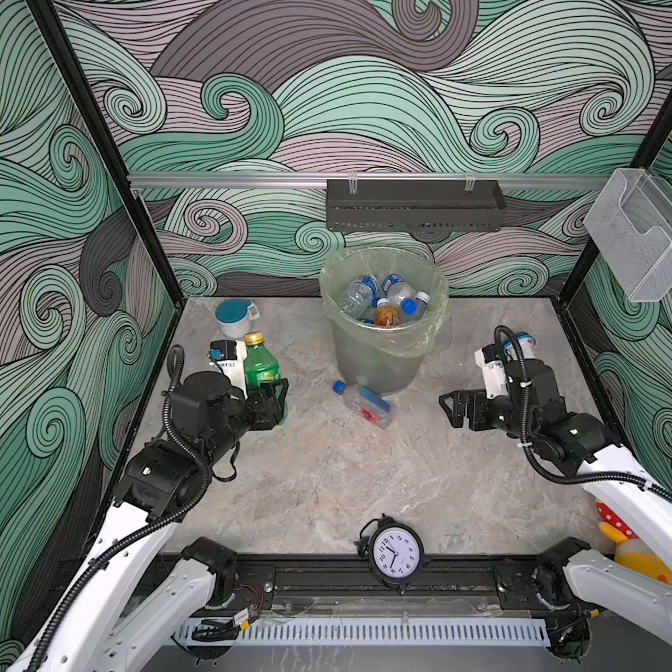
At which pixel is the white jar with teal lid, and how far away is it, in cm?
(234, 316), 109.5 cm
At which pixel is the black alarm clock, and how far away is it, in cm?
(396, 553), 76.3 cm
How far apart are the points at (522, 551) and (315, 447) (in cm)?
47.2
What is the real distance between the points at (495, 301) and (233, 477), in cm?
95.2
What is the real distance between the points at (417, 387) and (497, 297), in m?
0.434
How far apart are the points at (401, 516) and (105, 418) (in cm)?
69.4
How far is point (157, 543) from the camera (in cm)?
45.5
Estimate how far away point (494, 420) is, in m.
0.673
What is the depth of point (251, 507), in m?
0.841
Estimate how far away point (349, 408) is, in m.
0.975
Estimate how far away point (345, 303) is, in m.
0.893
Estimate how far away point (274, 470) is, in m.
0.913
